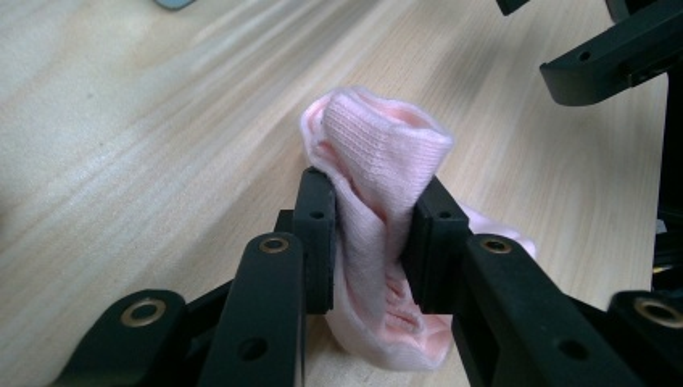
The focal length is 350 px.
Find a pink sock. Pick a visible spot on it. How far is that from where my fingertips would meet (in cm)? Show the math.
Where the fingertips would meet: pixel (372, 200), depth ≈ 11.2 cm
Pink sock: pixel (377, 144), depth ≈ 8.3 cm
Ahead = object depth − fingertip depth = 8.3 − 11.2 = -2.9 cm
Right of the fingertips ≈ -0.1 cm
Down from the fingertips ≈ -1.4 cm
Total distance = √(ahead² + right² + down²) = √((-2.9)² + (-0.1)² + (-1.4)²) = 3.2 cm
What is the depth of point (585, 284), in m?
0.163
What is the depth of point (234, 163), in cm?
11.5
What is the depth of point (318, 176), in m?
0.094
